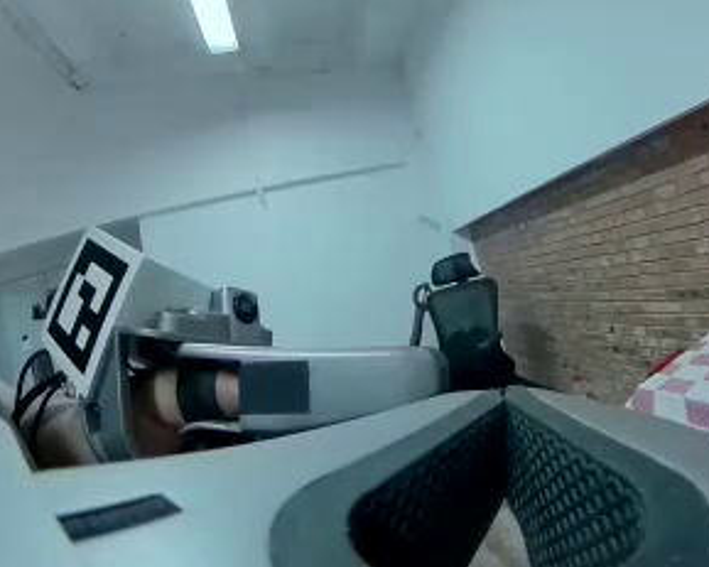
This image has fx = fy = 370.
Question: how far away is point (391,13) from the camera in this shot
Round it. Reply in plain English.
Answer: Estimated at 2.5 m.

Question: checking depth order, point (614,315) or point (459,170) nearer the camera? Reply in plain English.
Answer: That's point (614,315).

Question: Could you estimate how far point (668,158) is from the camera? Round it. Reply in plain English.
Answer: 0.9 m.

Question: How far away from the viewer does point (597,20) sit? Round it. Reply in plain English.
Answer: Approximately 0.9 m.

Question: If you stretched a string from point (614,315) straight to point (459,170), how long would it be? Round it. Reply in plain English.
Answer: Straight line: 1.6 m.

